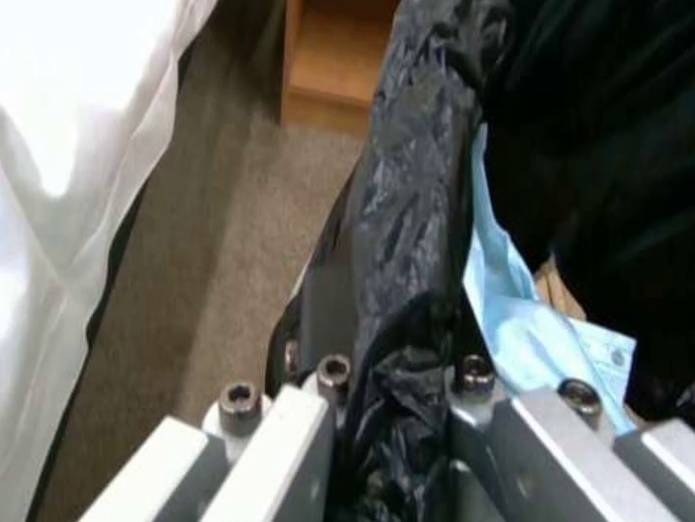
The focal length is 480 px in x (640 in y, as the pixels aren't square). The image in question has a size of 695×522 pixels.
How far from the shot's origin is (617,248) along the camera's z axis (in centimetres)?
24.5

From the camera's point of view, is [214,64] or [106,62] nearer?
[106,62]

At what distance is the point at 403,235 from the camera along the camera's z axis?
10.6 cm

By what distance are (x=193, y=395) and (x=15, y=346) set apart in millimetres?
450

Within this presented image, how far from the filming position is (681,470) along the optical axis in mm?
73

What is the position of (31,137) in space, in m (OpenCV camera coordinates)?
(-0.101, -0.029, 0.149)

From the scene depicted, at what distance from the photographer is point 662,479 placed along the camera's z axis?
7.5cm

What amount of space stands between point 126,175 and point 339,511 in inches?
6.91

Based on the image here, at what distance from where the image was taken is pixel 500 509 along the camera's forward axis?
9.3 centimetres

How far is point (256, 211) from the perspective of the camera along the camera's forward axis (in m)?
0.731

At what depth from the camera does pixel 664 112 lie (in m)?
0.220

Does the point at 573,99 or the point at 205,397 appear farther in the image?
the point at 205,397

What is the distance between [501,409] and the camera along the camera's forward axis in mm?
89

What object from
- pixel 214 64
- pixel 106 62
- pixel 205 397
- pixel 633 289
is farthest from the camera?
pixel 214 64

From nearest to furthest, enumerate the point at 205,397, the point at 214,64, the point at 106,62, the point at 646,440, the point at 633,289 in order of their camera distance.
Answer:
the point at 646,440, the point at 106,62, the point at 633,289, the point at 205,397, the point at 214,64

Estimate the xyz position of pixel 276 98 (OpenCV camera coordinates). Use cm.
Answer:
(-12.7, -21.9, 85.8)

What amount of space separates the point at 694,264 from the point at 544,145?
0.078m

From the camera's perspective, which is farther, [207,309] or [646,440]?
[207,309]

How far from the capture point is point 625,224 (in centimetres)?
24.0

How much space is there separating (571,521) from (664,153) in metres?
0.198

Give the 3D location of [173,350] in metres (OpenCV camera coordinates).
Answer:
(-0.219, 0.084, 0.601)

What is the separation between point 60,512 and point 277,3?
2.622 feet
